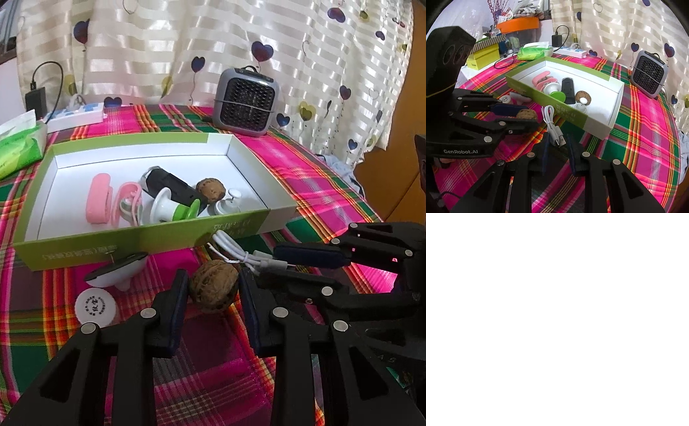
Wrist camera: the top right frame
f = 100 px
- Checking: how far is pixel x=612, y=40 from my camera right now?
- 32.5 cm
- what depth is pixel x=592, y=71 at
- 22.7 cm
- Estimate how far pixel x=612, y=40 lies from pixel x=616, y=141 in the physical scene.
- 44.2 cm
